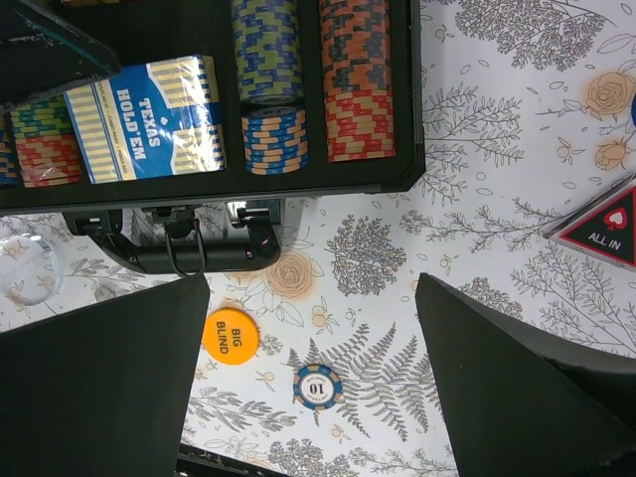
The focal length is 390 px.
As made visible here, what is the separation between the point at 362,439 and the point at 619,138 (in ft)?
0.959

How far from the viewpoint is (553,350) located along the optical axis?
0.077 metres

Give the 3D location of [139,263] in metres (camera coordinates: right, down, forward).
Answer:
(-0.136, 0.018, 0.298)

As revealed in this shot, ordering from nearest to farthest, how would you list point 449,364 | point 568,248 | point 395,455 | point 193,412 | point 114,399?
point 114,399 → point 449,364 → point 568,248 → point 395,455 → point 193,412

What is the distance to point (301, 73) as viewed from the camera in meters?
0.225

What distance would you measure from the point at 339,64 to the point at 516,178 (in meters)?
0.150

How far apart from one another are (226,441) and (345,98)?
302 mm

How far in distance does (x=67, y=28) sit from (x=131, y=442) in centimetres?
18.7

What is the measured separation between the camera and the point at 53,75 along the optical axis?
0.181m

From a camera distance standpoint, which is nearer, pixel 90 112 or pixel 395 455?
pixel 90 112

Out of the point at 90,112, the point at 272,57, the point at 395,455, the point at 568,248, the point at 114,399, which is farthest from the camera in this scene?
the point at 395,455

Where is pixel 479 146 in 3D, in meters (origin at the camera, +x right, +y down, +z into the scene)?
(0.113, -0.065, 0.269)

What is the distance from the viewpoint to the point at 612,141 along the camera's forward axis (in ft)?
0.841

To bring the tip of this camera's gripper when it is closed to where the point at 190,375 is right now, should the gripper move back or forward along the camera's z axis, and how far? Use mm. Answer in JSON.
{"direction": "back", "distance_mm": 21}

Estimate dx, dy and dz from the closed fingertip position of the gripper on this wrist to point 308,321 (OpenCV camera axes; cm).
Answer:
(-0.4, 4.7, 16.1)

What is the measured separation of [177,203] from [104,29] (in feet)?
0.377

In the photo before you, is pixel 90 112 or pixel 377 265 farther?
pixel 377 265

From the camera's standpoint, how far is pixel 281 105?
8.91 inches

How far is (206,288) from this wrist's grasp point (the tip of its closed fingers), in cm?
4.0

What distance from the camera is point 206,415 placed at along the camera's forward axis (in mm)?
340

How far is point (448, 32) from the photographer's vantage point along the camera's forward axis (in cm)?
25.9

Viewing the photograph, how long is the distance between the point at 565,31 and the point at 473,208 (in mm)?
126

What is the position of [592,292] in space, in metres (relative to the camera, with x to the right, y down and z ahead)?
(0.198, 0.038, 0.275)

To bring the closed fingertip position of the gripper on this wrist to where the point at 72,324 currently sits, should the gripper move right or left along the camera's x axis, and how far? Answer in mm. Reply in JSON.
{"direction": "left", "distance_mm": 47}

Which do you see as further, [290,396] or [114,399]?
[290,396]

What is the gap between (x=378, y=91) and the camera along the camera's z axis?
211 millimetres

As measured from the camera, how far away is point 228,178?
24.4 cm
